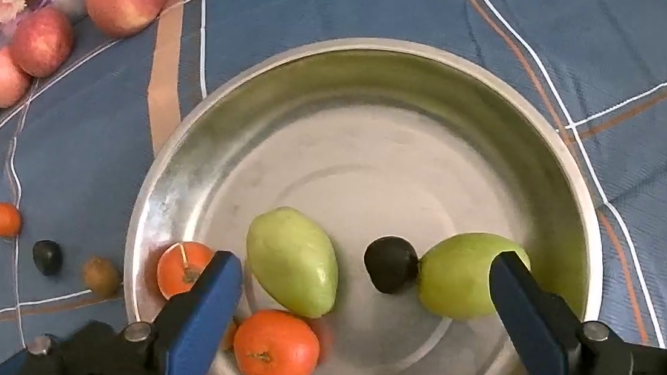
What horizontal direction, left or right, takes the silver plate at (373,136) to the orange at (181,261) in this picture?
left
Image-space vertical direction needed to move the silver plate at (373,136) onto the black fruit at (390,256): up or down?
down
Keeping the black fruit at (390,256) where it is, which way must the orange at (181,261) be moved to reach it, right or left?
right
